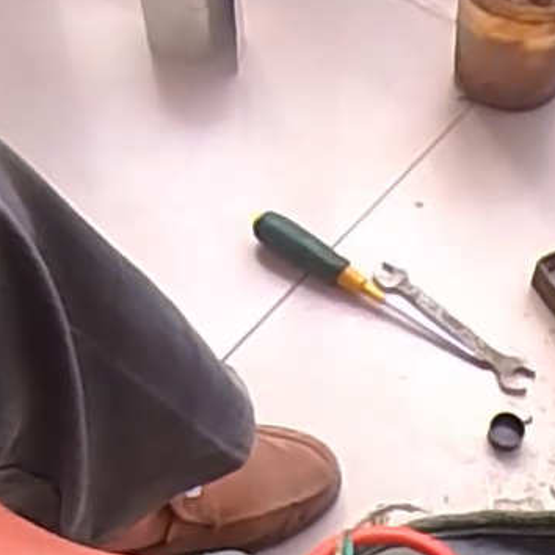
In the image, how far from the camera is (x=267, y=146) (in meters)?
0.973

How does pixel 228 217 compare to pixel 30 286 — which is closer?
pixel 30 286

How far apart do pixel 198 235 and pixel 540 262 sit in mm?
296

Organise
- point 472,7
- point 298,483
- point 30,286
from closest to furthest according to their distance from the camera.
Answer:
point 30,286, point 298,483, point 472,7

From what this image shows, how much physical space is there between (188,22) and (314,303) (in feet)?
1.136

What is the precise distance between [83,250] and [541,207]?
546 millimetres

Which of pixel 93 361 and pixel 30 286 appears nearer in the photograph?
pixel 30 286

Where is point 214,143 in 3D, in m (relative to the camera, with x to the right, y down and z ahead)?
(-0.060, -0.126, 0.982)

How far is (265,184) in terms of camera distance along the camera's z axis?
0.943 metres

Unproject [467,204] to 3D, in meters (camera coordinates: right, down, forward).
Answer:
(0.169, -0.065, 0.934)

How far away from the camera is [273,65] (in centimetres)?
107.3

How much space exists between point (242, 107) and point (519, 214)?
0.291m

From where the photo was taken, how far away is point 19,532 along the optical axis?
253mm

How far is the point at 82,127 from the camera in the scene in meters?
1.002

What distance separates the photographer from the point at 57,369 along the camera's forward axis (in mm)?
476

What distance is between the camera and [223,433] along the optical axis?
629 millimetres

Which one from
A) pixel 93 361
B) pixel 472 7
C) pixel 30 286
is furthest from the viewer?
pixel 472 7

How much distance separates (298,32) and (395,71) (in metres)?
0.184

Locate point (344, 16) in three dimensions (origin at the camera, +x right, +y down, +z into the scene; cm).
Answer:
(7.1, -28.2, 113.0)

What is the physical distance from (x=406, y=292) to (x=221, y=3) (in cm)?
35.6

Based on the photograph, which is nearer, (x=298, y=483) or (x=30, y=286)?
(x=30, y=286)

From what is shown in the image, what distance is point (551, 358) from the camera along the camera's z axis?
840 mm

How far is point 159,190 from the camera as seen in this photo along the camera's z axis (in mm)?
955
